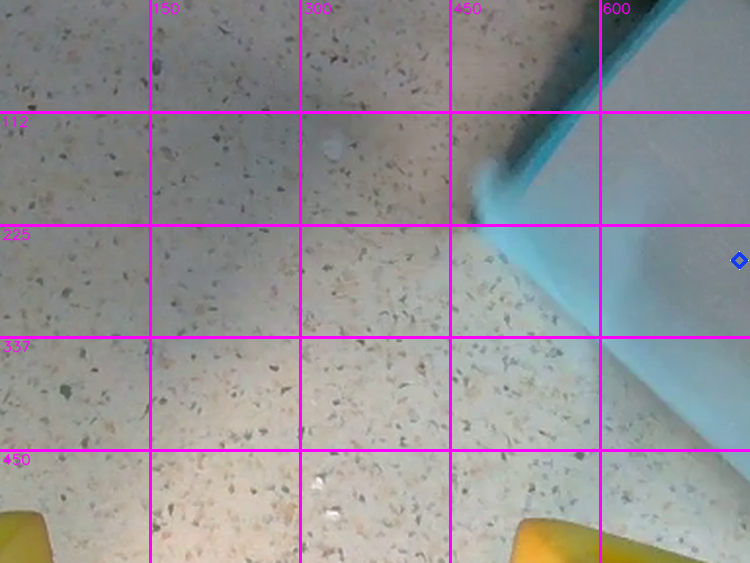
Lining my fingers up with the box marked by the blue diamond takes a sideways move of 162 mm right.
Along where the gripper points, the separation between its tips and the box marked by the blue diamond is 177 mm.
